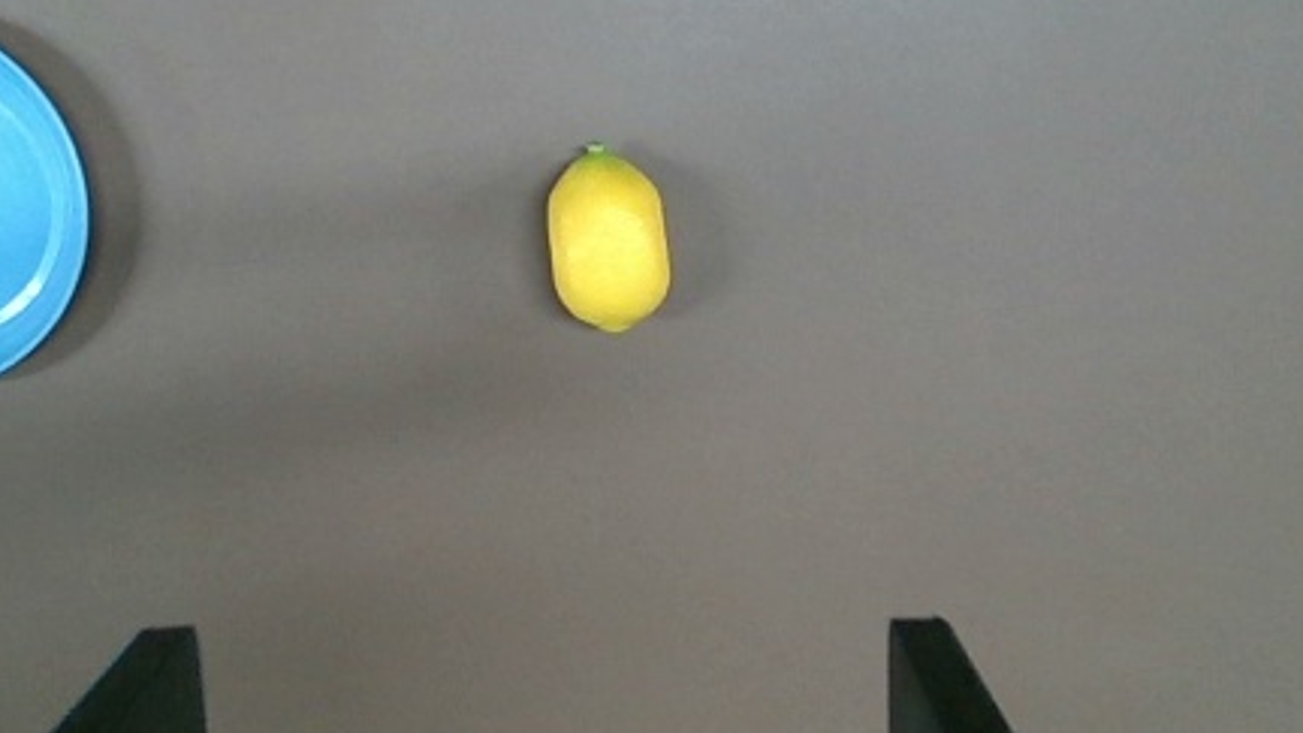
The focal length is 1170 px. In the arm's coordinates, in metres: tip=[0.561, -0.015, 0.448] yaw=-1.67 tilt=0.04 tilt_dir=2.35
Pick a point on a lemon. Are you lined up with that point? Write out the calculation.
Lemon: pixel (601, 215)
Where the gripper would land: (614, 221)
Error right in the image ≈ -0.006 m
Error up in the image ≈ 0.002 m
Image right, in the arm's axes = (cos(yaw), sin(yaw)) = (cos(-1.67), sin(-1.67)) = (-0.099, -0.995)
Image up, in the arm's axes = (-sin(yaw), cos(yaw)) = (0.995, -0.099)
Move = error right * image right + error up * image up = -0.006 * (-0.099, -0.995) + 0.002 * (0.995, -0.099) = (0.003, 0.006) m
Target = tip + move = (0.561, -0.015) + (0.003, 0.006) = (0.564, -0.009) m
Length of the move = sqrt(0.003^2 + 0.006^2) = 0.007 m
Lined up (within 0.02 m)? 0.007 < 0.02, so yes
